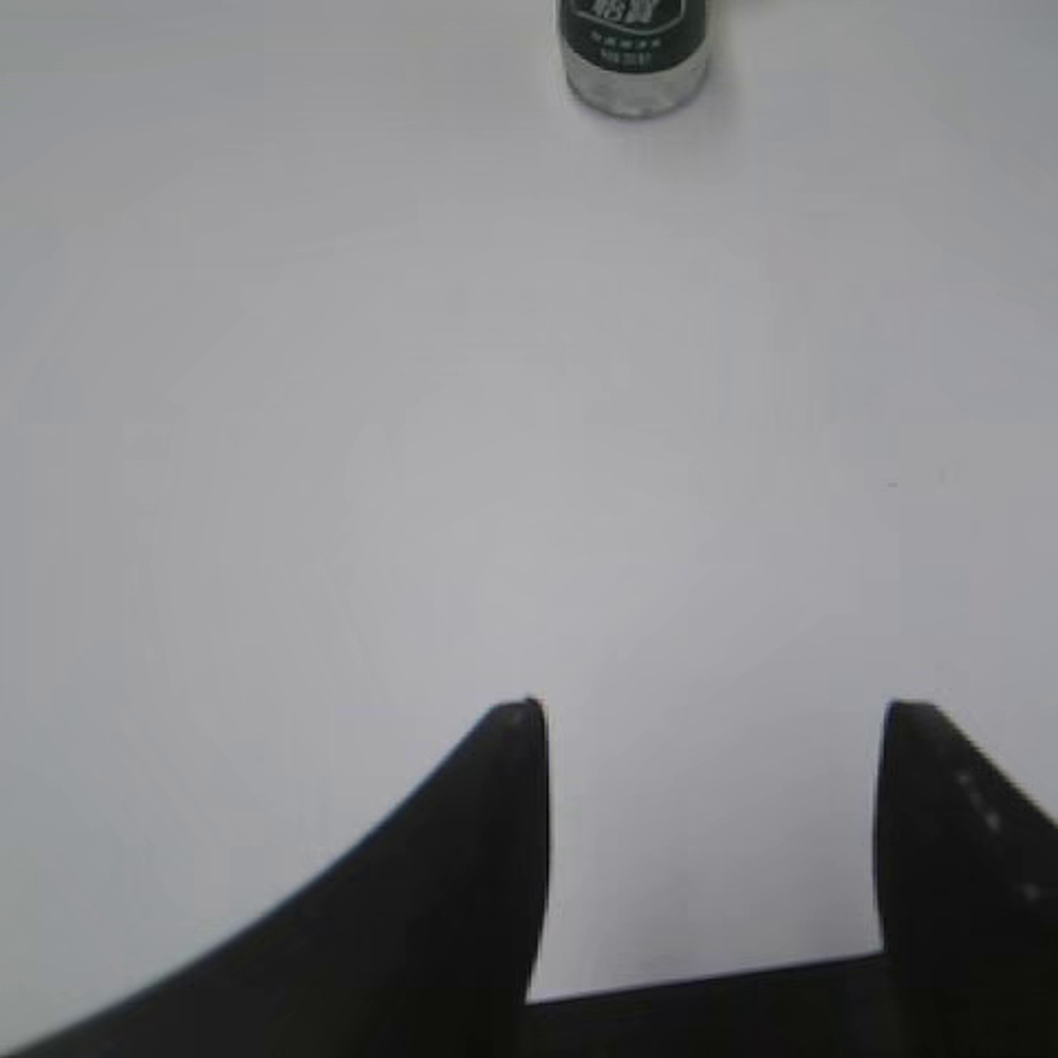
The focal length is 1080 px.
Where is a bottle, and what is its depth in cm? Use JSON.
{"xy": [635, 54], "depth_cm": 40.3}
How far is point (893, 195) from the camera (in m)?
0.422
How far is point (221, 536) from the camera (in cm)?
34.6
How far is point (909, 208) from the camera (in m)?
0.419
